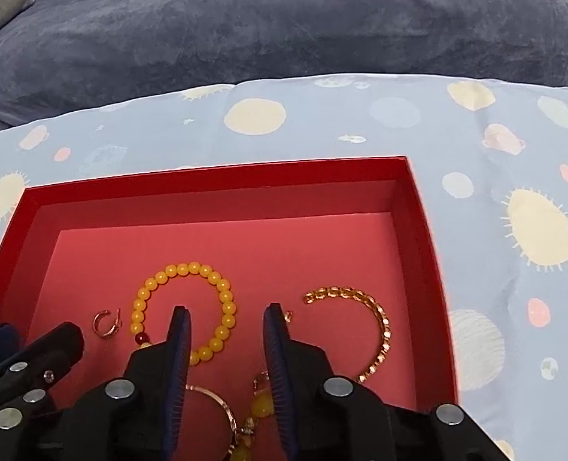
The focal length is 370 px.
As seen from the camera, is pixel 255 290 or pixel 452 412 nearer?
pixel 452 412

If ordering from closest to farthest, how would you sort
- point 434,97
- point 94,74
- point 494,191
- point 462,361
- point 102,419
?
point 102,419 → point 462,361 → point 494,191 → point 434,97 → point 94,74

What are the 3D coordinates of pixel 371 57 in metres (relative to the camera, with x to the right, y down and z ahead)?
(0.184, -0.340, 0.669)

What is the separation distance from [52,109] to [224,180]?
2.455 ft

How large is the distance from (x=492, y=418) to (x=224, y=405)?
0.463ft

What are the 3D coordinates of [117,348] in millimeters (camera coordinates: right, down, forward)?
(-94, 69, 191)

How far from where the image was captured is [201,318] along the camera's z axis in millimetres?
199

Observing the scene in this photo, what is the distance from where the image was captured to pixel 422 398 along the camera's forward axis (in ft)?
0.514

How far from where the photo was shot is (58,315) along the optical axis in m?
0.202

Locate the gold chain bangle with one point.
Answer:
[367, 321]

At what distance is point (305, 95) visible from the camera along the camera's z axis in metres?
0.309

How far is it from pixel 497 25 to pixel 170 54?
2.250 feet

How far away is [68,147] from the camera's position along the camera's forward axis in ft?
0.994

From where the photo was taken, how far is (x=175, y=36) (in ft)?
2.068

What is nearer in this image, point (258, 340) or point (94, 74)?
point (258, 340)

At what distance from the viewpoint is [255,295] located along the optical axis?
8.09 inches

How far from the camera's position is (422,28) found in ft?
2.035

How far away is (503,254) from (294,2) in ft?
1.987
